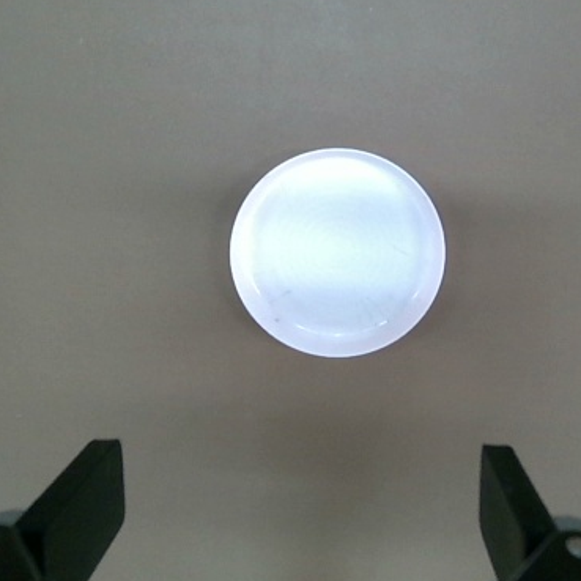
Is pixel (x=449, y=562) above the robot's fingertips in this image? no
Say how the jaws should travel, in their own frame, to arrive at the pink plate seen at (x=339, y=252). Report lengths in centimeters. right 0.7 centimetres, up 0.2 centimetres, forward 38.0 centimetres
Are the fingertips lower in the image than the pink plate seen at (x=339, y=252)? yes
